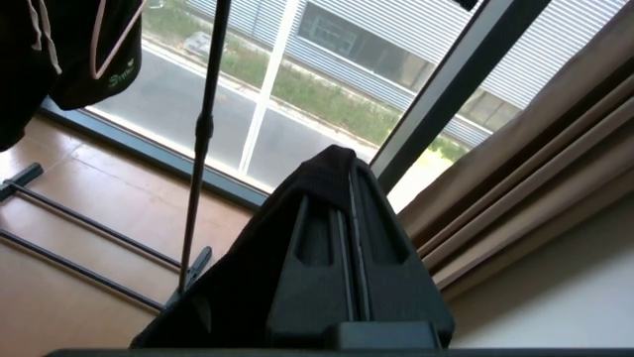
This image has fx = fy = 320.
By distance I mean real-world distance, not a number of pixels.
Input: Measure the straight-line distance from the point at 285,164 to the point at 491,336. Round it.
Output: The distance is about 37 in.
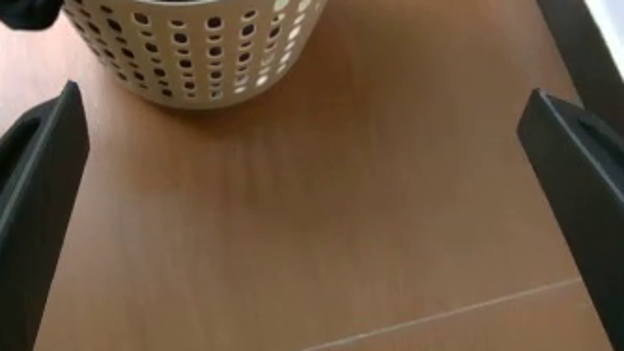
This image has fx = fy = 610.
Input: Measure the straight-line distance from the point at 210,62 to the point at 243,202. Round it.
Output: The distance is about 8 in.
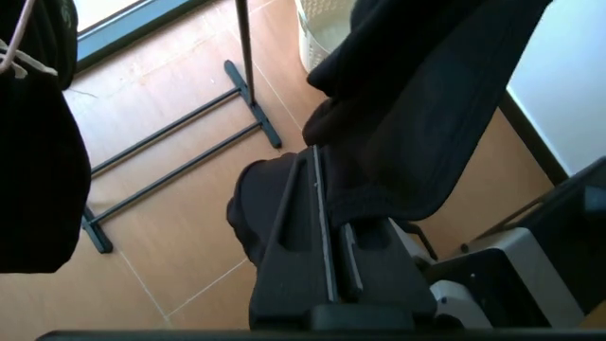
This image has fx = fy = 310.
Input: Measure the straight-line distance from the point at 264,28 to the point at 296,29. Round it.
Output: The distance is about 5 in.
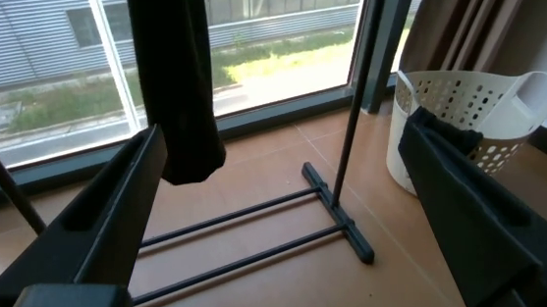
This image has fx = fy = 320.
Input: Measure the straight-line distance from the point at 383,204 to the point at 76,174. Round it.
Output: The distance is about 41 in.
